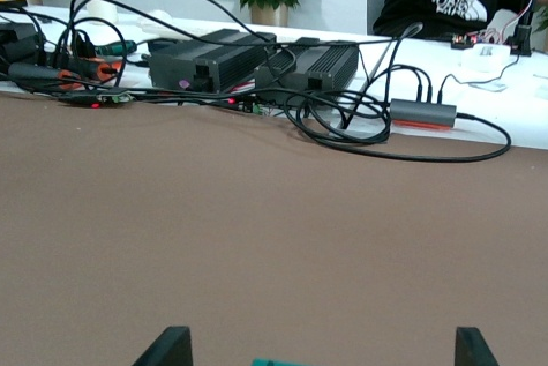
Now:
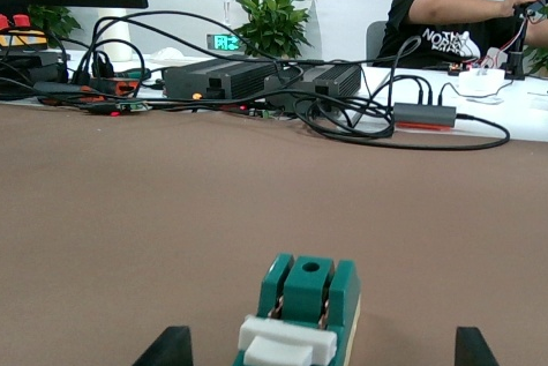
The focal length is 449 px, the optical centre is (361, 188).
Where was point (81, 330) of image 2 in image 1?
out of view
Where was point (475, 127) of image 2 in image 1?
[476, 128]
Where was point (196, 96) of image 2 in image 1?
[183, 84]
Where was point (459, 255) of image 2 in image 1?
[449, 317]
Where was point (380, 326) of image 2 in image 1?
out of view
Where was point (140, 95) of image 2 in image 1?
[124, 77]
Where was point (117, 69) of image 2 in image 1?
[99, 44]
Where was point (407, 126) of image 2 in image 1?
[404, 124]
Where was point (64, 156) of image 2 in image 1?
[39, 167]
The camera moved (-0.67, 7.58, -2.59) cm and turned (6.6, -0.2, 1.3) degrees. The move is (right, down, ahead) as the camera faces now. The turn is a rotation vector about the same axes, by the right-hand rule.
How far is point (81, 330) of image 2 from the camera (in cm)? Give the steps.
Match in image 1: out of view, so can't triangulate
Depth ≈ 24.3 cm
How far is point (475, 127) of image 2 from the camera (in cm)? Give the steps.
Match in image 1: (476, 128)
Lens distortion: small
Without the rotation = (476, 128) rotated by (-6.6, 0.2, -1.3) degrees = (476, 177)
Parallax in y = 177 - 127 = 50 px
Pixels from centre = 177 - 188 = -11 px
Depth = (focal length · move down - pixels from centre · move ahead) / parallax = (449 · 7.58 - (-11) · (-2.59)) / 50 = (3403.42 - 28.49) / 50 = 3374.93 / 50 = 67.5 cm
